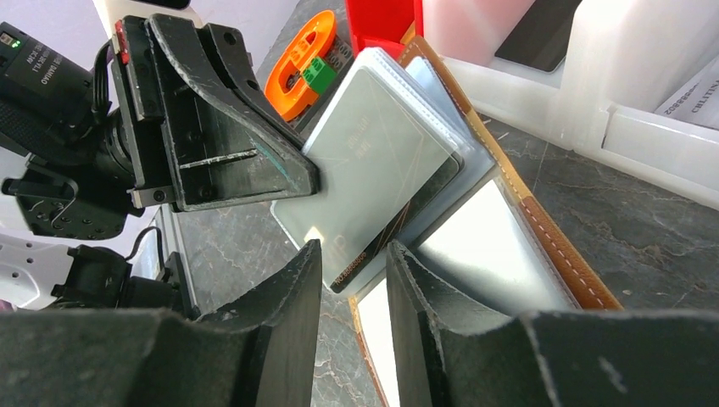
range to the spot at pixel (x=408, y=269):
107 mm
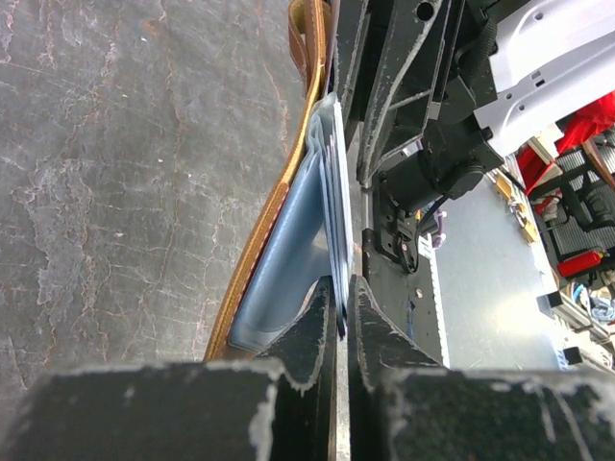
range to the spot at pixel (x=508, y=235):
771 mm
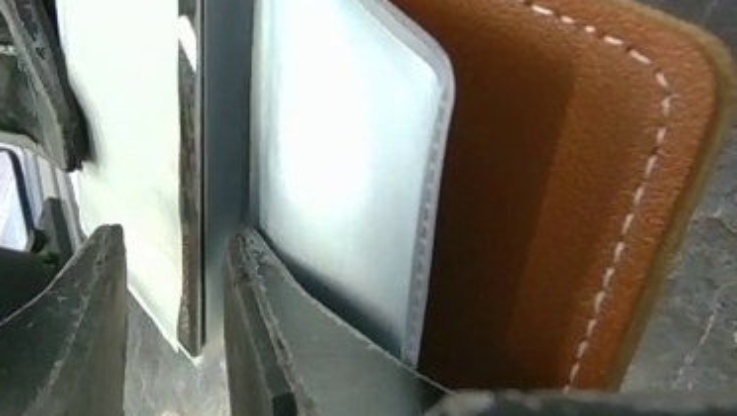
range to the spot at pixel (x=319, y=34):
113 mm
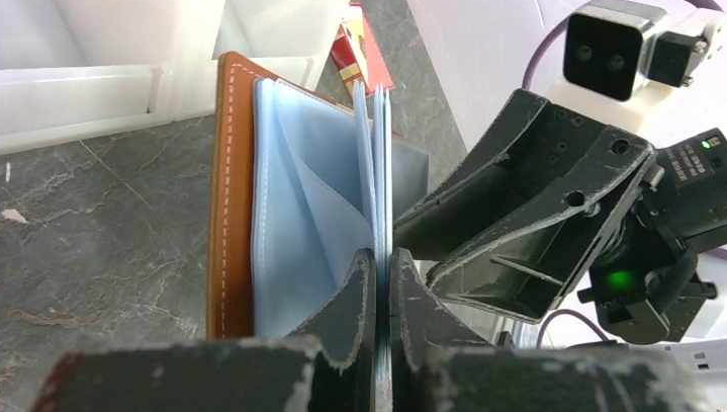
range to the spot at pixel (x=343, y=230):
142 mm
